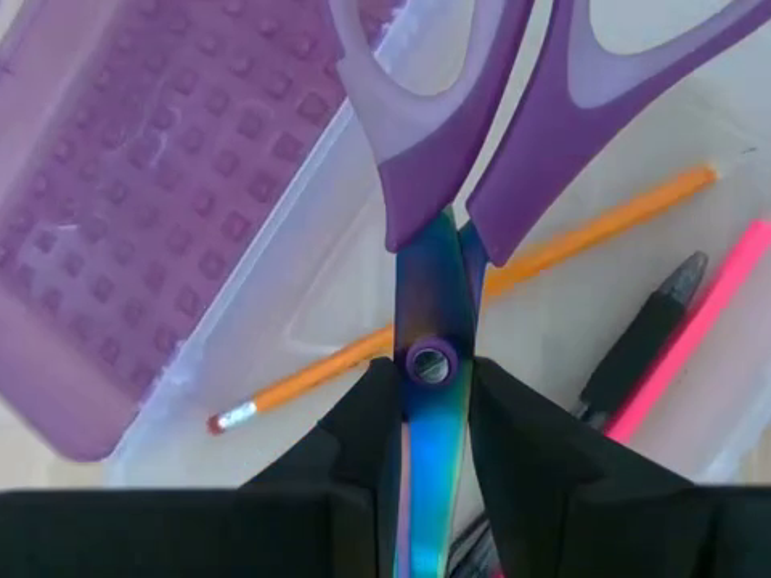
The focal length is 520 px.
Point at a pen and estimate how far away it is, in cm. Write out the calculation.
Position in the image: (643, 345)
Endpoints: (628, 327), (661, 350)
Size in pixels = √((661 − 628)² + (350 − 327)²) = 40 px
True size ≈ 1.1 cm
Distance = focal length × true size / size in pixels = 520 × 1.1 / 40 = 14.3 cm
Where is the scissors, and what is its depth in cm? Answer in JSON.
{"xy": [431, 305], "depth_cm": 9.5}
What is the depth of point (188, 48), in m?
0.191
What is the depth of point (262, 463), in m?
0.183
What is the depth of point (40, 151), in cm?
20.2
